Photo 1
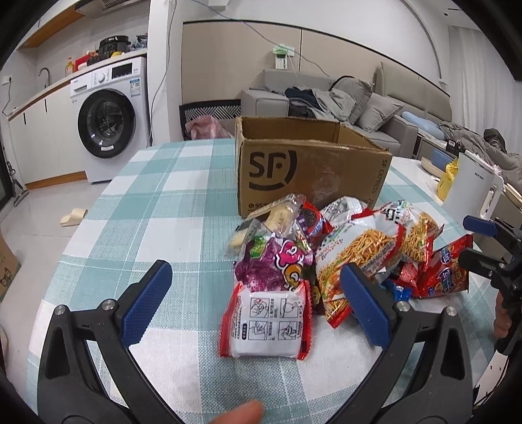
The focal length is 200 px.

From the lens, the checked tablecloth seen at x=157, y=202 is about 35.2 centimeters away.
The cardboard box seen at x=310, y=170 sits 27.8 centimeters from the camera.
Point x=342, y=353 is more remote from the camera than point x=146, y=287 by 7.4 centimeters.
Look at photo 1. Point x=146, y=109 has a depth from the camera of 127.7 centimeters.
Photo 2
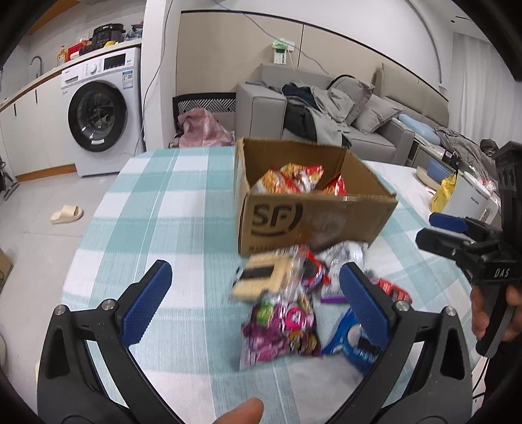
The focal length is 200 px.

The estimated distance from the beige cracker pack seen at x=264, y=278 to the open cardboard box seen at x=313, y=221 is 10.3 centimeters.
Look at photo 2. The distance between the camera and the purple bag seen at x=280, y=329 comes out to 17.5 centimeters.
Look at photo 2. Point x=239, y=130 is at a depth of 161.2 centimeters.
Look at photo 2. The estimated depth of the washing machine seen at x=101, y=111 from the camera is 108.5 centimeters.
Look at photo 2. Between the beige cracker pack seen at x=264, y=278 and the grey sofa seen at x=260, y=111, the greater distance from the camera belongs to the grey sofa.
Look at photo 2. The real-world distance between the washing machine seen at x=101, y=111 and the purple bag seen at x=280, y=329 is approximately 175.6 centimeters.
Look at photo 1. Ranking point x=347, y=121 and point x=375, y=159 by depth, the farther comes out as point x=347, y=121.
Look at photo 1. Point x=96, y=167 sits 144.3 centimeters from the camera.
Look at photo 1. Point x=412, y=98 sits 190.2 centimeters from the camera.
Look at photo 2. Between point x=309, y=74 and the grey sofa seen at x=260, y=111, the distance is 98.6 centimeters.
